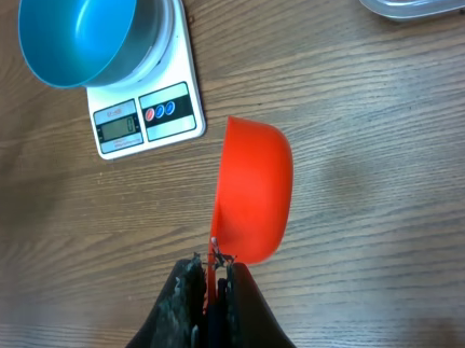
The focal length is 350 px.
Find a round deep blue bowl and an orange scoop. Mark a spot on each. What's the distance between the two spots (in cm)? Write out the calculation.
Round deep blue bowl: at (87, 4), depth: about 42.5 cm
Orange scoop: at (255, 176), depth: about 12.6 cm
Gap in the image plane: about 25.8 cm
Depth gap = 42.5 - 12.6 = 29.9 cm
Straight-line distance = sqrt(gap in the image plane^2 + depth gap^2) = sqrt(25.8^2 + 29.9^2) = 39.5 cm
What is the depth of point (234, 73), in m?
0.39
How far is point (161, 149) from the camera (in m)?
0.42
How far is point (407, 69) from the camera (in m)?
0.32
